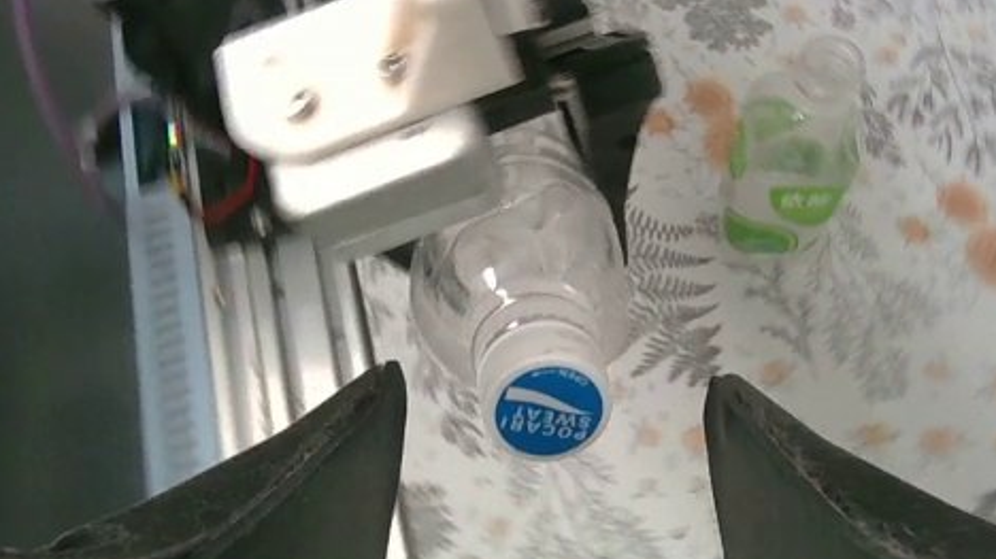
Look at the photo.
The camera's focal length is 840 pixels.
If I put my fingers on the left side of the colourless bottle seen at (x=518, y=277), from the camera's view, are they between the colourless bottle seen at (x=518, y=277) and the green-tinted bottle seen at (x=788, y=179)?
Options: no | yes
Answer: no
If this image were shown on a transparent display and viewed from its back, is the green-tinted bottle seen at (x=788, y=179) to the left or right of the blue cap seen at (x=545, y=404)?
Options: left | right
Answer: left
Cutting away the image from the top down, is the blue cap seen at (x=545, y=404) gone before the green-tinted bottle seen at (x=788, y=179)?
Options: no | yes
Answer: no
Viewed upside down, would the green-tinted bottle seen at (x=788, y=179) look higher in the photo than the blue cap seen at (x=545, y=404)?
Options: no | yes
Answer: no
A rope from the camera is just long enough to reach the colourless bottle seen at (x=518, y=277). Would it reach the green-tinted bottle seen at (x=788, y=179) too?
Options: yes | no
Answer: no
